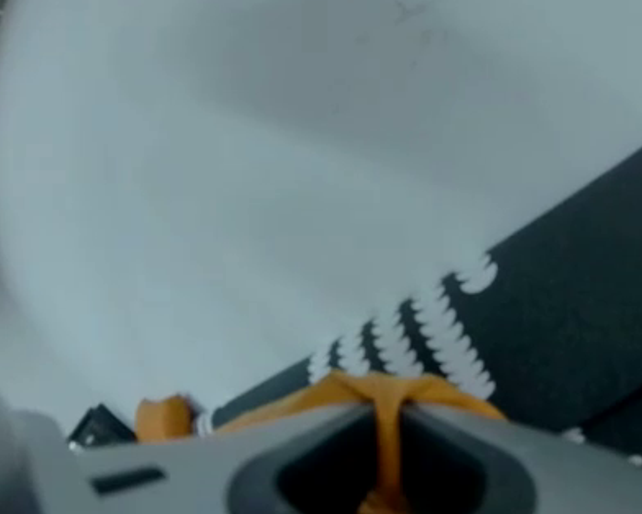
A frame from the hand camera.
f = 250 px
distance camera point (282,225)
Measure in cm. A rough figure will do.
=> Around 33 cm
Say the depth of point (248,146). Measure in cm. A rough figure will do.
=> Around 31 cm
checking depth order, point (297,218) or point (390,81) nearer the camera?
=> Point (390,81)
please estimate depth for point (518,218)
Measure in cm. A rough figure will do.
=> Around 22 cm
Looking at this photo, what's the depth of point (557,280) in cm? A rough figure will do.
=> Around 18 cm
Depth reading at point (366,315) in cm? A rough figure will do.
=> Around 34 cm
